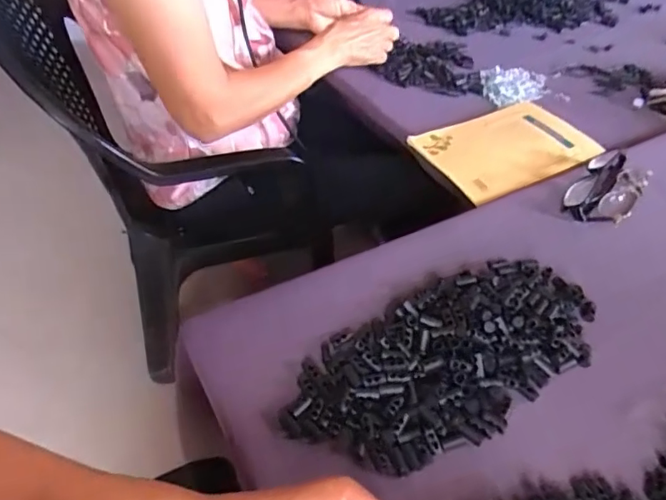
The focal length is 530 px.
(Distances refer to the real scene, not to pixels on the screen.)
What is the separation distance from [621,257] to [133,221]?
66.2 cm

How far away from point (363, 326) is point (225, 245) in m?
0.437

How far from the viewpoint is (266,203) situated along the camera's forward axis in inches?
30.95

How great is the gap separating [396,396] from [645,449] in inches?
7.13

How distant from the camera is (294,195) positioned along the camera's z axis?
78.1 centimetres

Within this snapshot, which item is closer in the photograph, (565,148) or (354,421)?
(354,421)

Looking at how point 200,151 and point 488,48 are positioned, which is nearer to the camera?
point 200,151

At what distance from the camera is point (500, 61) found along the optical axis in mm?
871

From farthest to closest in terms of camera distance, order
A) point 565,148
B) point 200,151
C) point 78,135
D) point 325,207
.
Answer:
point 325,207 → point 200,151 → point 565,148 → point 78,135

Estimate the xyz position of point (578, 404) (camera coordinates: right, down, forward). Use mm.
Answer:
(187, 118, 401)

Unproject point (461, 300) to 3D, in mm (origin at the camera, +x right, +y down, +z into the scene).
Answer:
(106, 42, 434)

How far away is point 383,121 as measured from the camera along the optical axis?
31.92 inches

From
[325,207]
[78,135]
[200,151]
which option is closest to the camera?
[78,135]

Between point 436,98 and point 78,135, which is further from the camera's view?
point 436,98

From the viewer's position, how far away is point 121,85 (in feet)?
2.214

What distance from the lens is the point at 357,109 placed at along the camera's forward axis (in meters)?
0.810

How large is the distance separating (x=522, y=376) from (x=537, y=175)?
311 mm

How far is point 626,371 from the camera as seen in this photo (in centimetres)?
42.7

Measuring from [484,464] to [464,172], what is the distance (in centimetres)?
35.8

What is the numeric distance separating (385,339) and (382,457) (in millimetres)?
91

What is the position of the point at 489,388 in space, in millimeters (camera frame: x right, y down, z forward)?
(117, 104, 396)

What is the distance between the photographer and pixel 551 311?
1.449 ft

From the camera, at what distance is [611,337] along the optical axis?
1.481ft
